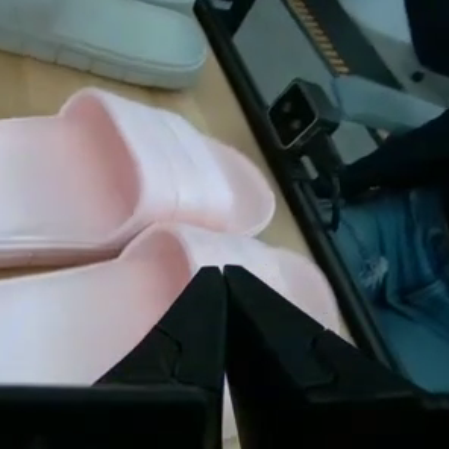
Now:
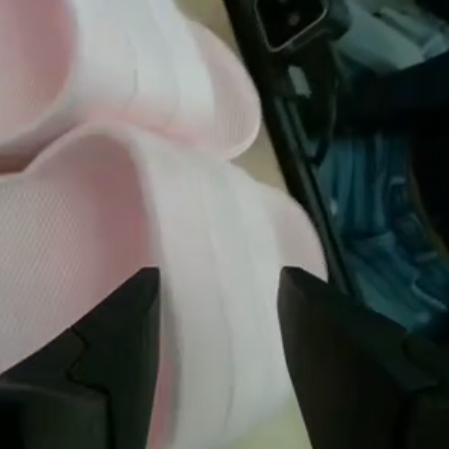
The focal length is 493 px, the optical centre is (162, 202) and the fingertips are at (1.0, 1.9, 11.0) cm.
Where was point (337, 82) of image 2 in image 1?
[337, 166]
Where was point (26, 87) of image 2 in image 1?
[113, 207]
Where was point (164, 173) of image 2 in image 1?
[199, 249]
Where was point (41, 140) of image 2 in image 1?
[127, 238]
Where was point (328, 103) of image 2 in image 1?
[332, 181]
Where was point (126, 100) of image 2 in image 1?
[174, 207]
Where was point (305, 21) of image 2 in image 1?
[304, 124]
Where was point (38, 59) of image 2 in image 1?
[119, 189]
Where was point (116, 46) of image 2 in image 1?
[163, 177]
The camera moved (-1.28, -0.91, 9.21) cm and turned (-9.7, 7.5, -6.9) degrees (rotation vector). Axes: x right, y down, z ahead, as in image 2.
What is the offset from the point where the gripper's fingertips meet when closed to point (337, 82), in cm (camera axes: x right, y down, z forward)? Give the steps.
Same point in image 1: (337, 166)
Lens distortion: small
With the camera's turn undone = (337, 166) rotated by (9.7, -7.5, 6.9) degrees = (278, 101)
Parallax in x = 278 - 337 = -59 px
Pixels from centre = 278 - 162 = 116 px
Depth = (focal length * move right - pixels from centre * move ahead) / parallax = (493 * (-1.28) - 116 * 9.21) / (-59) = (-631.04 - 1068.36) / (-59) = -1699.4 / (-59) = 28.8 cm
Right of the camera = (x - centre x) * depth / focal length = (337 - 162) * 28.8 / 493 = 10.2 cm
Down from the camera = (y - centre y) * depth / focal length = (82 - 202) * 28.8 / 493 = -7.0 cm
From the fingertips = (right, down, depth) - fingertips = (10.2, -7.0, 28.8) - (1.0, 1.9, 11.0) = (9.2, -8.9, 17.8) cm
Between the fingers? no
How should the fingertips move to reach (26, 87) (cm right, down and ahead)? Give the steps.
Same point in image 1: (113, 207)
Lens distortion: small
With the camera's turn undone = (113, 207) rotated by (9.7, -7.5, 6.9) degrees = (50, 112)
Parallax in y = 112 - 87 = 25 px
Pixels from centre = 112 - 202 = -90 px
Depth = (focal length * move down - pixels from centre * move ahead) / parallax = (493 * (-0.91) - (-90) * 9.21) / 25 = (-448.63 - (-828.9)) / 25 = 380.27 / 25 = 15.2 cm
Right of the camera = (x - centre x) * depth / focal length = (26 - 162) * 15.2 / 493 = -4.2 cm
Down from the camera = (y - centre y) * depth / focal length = (87 - 202) * 15.2 / 493 = -3.5 cm
From the fingertips = (right, down, depth) - fingertips = (-4.2, -3.5, 15.2) - (1.0, 1.9, 11.0) = (-5.2, -5.4, 4.2) cm
Between the fingers? no
